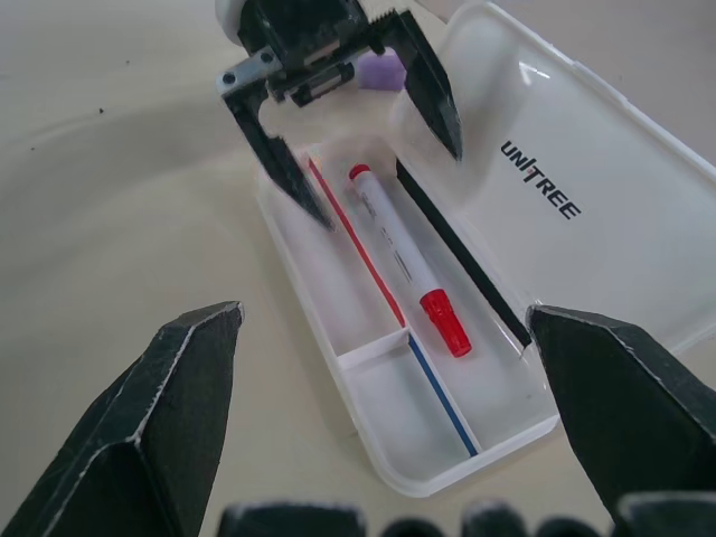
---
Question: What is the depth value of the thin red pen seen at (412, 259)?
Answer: Around 223 millimeters.

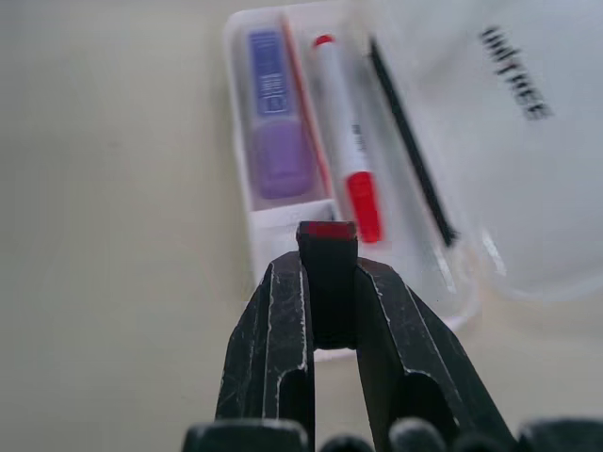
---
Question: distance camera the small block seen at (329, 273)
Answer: Maybe 85 millimeters.

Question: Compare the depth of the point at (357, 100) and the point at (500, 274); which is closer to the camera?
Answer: The point at (500, 274) sits closer.

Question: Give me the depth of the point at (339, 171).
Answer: It's roughly 179 millimeters from the lens.

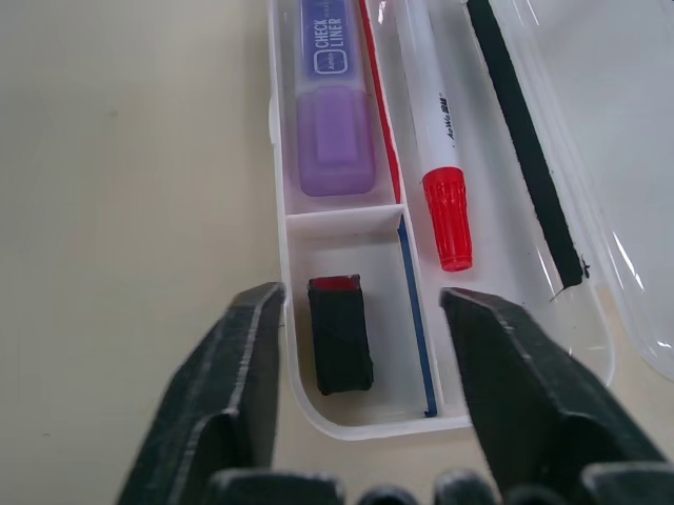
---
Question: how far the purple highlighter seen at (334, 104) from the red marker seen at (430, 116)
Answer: ~33 millimeters

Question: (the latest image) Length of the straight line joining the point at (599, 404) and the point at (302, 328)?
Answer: approx 81 millimeters

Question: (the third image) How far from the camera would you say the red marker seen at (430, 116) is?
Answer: Looks like 141 millimeters.

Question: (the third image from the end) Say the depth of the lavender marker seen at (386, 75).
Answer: About 316 millimeters.

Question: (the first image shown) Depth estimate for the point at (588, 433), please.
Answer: Close to 81 millimeters.

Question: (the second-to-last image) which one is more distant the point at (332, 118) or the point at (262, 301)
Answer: That's the point at (332, 118).

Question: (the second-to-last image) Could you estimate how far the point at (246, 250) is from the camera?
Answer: Roughly 170 millimeters from the viewpoint.

